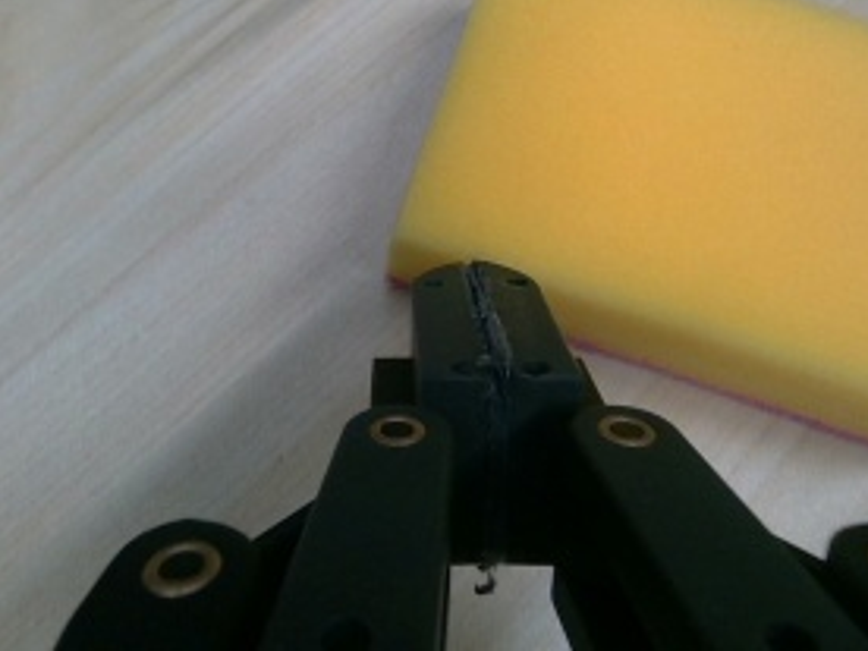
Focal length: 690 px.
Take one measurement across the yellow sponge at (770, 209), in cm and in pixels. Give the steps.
Actual size: about 7.2 cm
Edge pixels: (711, 386), (836, 14)
Apparent size = sqrt((836 - 711)^2 + (386 - 14)^2) = 392 px
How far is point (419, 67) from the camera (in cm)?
14.9
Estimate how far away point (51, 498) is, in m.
0.120
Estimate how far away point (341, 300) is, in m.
0.133
